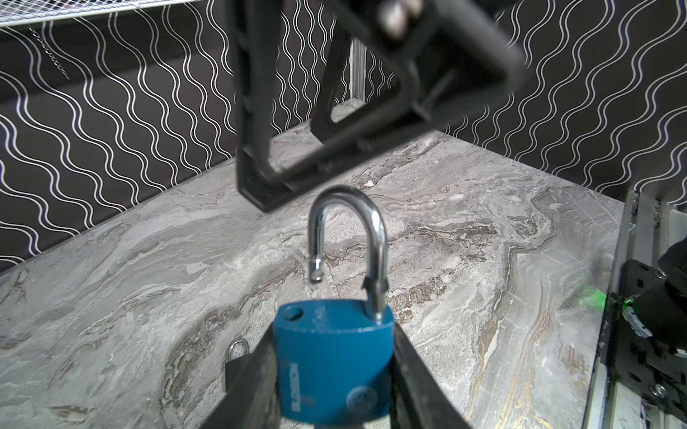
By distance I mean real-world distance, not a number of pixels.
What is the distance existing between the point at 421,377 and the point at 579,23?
629mm

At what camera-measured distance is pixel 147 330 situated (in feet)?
1.096

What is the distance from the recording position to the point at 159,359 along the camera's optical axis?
0.312 metres

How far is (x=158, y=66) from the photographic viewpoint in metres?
0.438

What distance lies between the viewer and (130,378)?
29.9 cm

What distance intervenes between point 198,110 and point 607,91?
810mm

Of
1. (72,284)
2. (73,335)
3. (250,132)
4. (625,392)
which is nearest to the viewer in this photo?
(250,132)

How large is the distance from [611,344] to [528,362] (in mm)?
114

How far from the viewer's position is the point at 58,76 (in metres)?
0.358

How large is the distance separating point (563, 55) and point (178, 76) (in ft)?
2.469

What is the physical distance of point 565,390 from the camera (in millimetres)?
293

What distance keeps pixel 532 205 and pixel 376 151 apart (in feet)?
1.794

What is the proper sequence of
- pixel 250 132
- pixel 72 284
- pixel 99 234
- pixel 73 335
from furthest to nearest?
pixel 99 234
pixel 72 284
pixel 73 335
pixel 250 132

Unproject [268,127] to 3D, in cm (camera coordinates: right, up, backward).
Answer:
(-2.2, 2.5, -7.0)

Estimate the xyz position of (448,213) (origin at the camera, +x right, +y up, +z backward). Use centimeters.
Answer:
(20.1, 0.4, -46.6)

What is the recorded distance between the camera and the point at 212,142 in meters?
0.577

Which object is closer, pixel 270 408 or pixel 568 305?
pixel 270 408

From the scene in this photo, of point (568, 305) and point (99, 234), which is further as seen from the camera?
point (99, 234)

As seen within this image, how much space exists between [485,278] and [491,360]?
11.0 cm

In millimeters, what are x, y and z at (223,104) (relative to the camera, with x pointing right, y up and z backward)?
(-286, 245, -554)

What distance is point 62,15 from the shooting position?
0.260 meters

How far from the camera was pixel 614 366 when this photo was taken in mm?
306
